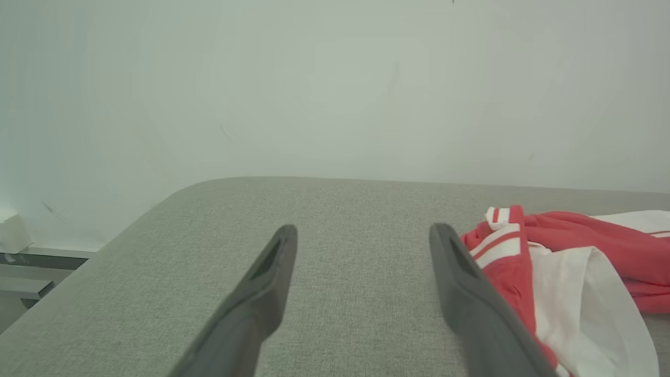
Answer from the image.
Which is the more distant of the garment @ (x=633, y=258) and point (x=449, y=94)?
Point (x=449, y=94)
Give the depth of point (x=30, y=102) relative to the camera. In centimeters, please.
69.2 cm
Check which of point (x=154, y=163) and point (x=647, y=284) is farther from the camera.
Point (x=154, y=163)
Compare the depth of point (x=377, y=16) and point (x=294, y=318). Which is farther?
Point (x=377, y=16)
